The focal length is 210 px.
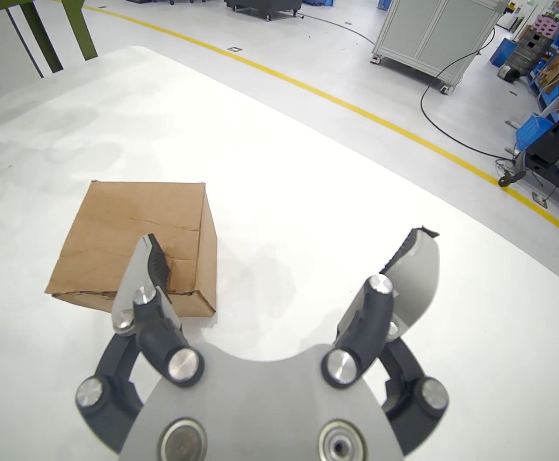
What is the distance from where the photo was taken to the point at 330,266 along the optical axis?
0.22 meters

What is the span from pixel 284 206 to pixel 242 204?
49mm

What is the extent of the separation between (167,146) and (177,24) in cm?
329.9

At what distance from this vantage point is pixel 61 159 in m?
0.26

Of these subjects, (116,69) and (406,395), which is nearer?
(406,395)

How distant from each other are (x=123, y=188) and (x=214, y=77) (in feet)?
6.53

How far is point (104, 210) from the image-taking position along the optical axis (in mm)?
136

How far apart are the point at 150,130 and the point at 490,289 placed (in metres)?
0.48

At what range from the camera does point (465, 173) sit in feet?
4.34

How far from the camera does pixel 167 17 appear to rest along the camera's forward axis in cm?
252.9

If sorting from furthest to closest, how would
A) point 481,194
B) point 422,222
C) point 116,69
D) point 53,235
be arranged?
point 481,194 > point 116,69 > point 422,222 > point 53,235

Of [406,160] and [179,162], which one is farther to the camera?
[406,160]

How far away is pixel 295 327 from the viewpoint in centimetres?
18.5

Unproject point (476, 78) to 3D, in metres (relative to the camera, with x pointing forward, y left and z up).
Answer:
(2.468, -2.822, 1.970)

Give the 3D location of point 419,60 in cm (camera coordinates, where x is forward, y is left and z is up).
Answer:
(199.1, -159.0, 171.1)

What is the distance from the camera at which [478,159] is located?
144.3cm

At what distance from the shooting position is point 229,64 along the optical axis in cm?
185.2

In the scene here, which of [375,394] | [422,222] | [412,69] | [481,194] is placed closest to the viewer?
[375,394]

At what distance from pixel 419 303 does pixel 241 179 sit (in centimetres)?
23.1

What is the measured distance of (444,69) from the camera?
1900mm

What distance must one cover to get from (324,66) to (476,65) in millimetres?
2973

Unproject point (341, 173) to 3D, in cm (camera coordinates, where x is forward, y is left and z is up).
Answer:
(28.6, -10.1, 7.1)
